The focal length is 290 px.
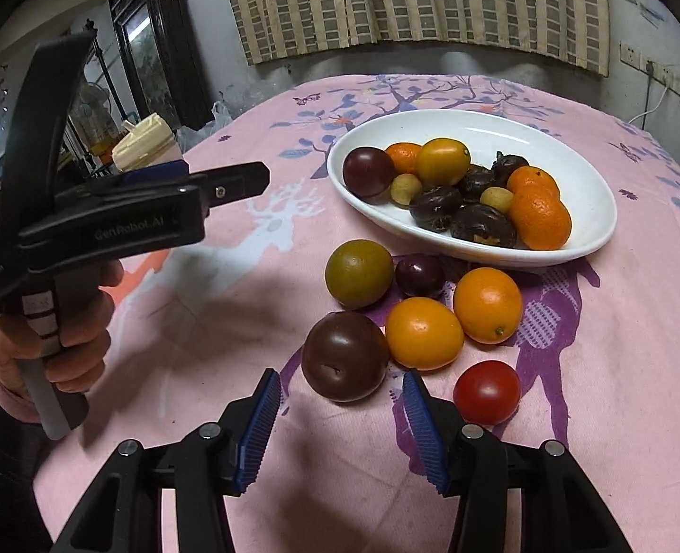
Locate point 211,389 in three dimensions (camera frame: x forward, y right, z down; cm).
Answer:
(15.0, -7.6, 6.5)

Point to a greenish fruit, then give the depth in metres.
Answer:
(358, 272), 0.153 metres

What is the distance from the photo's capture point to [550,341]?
12.9 centimetres

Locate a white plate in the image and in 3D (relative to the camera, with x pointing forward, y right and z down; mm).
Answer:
(554,144), at (227, 228, -148)

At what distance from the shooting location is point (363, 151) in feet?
0.652

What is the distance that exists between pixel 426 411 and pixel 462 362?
0.062 meters

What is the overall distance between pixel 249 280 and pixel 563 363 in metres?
0.210

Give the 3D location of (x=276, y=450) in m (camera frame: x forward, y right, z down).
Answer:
(0.120, -0.031, 0.083)

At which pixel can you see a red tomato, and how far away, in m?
[486,391], 0.102 m

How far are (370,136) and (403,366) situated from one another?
242mm

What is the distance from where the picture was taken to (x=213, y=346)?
0.561 feet

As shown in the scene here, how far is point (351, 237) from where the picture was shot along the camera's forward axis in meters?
0.211

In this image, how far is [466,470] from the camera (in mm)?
61

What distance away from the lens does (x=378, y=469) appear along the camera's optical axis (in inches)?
4.24

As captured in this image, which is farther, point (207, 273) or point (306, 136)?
point (306, 136)

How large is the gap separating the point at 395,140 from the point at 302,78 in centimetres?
112.4

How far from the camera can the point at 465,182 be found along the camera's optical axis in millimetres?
198

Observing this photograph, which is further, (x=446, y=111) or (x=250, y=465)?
(x=446, y=111)

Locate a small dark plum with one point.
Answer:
[419,275]

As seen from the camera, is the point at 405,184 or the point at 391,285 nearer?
the point at 391,285

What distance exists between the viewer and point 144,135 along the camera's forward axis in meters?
0.245

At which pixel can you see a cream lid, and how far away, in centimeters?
(144, 142), 24.8 centimeters
